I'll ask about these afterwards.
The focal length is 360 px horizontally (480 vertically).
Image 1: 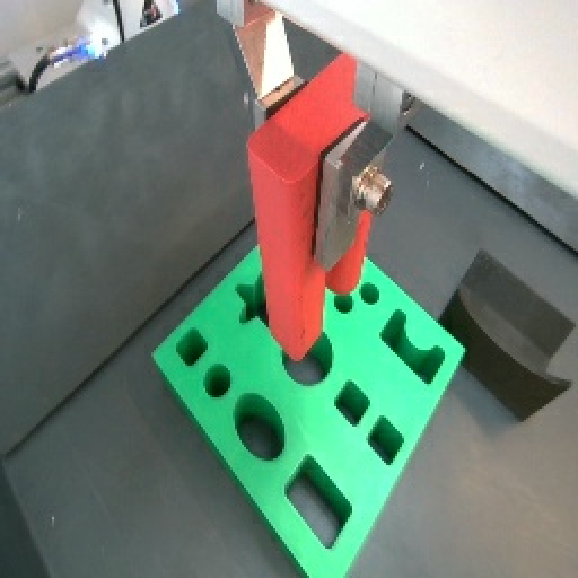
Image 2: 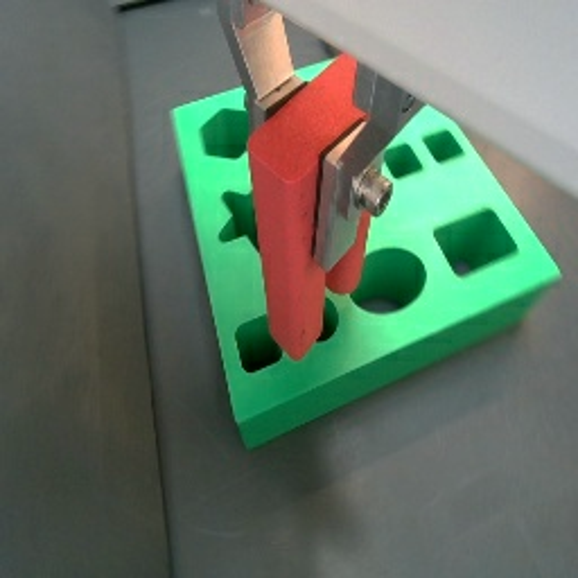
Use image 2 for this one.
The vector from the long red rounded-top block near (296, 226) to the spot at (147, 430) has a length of 0.172 m.
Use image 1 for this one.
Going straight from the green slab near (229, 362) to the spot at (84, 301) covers 0.167 m.
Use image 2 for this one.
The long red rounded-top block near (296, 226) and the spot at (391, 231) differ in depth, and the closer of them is the long red rounded-top block near (296, 226).
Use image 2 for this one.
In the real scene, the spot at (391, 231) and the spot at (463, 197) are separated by 0.063 m, point to point.
